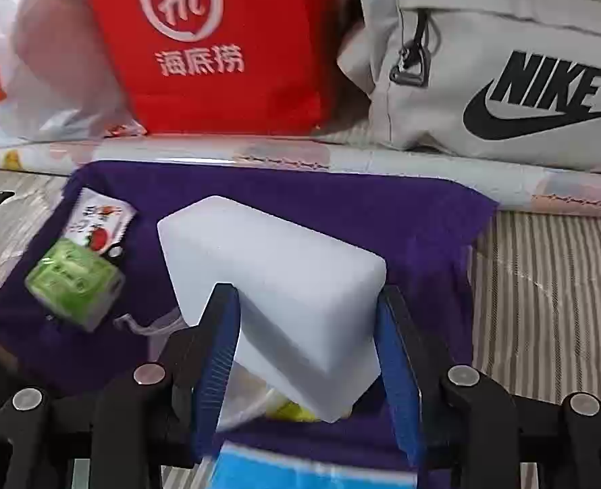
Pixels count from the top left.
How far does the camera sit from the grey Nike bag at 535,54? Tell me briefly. Maybe 24.9 cm.
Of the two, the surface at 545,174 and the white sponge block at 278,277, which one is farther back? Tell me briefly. Looks like the surface at 545,174.
